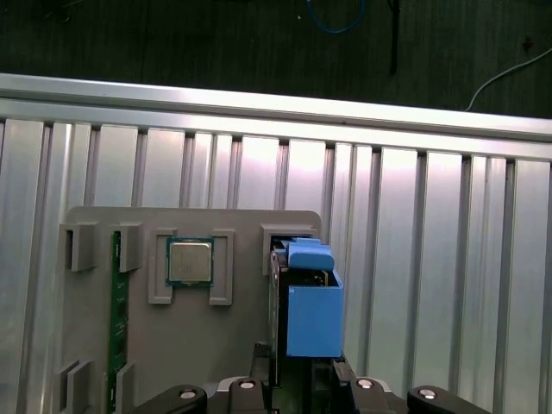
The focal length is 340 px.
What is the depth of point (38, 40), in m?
1.072
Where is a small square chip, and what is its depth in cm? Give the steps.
Location: (188, 254)
Endpoints: (189, 284), (190, 238)
Size in the image = sqrt((190 - 189)^2 + (284 - 238)^2) = 46 px
Physical size: about 3.6 cm
Distance from the camera = focal length * physical size / size in the image = 340 * 3.6 / 46 = 26.6 cm
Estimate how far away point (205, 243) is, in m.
0.261
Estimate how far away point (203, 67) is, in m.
1.087
